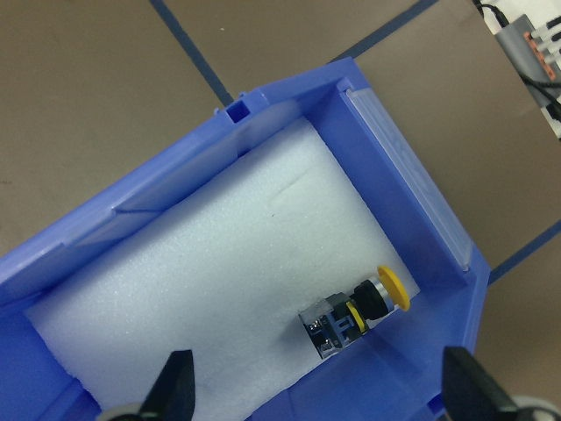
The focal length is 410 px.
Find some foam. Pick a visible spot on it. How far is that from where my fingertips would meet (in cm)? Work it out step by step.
Where the fingertips would meet: at (314, 357), depth ≈ 16.0 cm
Foam: at (215, 281), depth ≈ 31.4 cm
Forward = object depth - fingertip depth = 31.4 - 16.0 = 15.4 cm
Right of the fingertips ≈ -6.5 cm
Down from the fingertips ≈ -0.4 cm
Distance = √(forward² + right² + down²) = √(15.4² + (-6.5)² + (-0.4)²) = 16.7 cm
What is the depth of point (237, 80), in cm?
34.4
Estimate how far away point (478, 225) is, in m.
0.371
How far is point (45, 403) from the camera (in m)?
0.264
